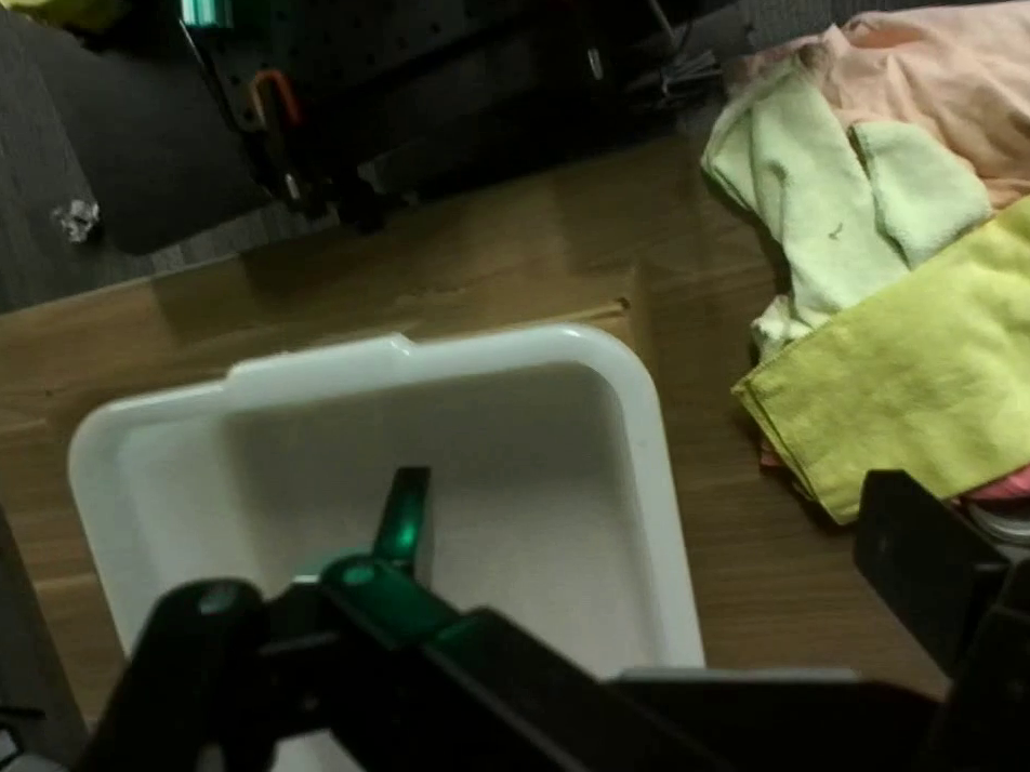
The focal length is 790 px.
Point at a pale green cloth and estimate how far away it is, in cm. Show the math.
Pixel: (868, 211)
Opposite edges: (757, 81), (882, 286)
Size in the image = √((882 - 757)² + (286 - 81)²) = 240 px
Real size ≈ 17.6 cm
Depth = focal length × real size / size in the image = 790 × 17.6 / 240 = 57.9 cm
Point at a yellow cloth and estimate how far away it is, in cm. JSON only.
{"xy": [940, 384], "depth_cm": 55.6}
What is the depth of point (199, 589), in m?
0.108
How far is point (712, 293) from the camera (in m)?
0.635
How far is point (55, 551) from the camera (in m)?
0.831
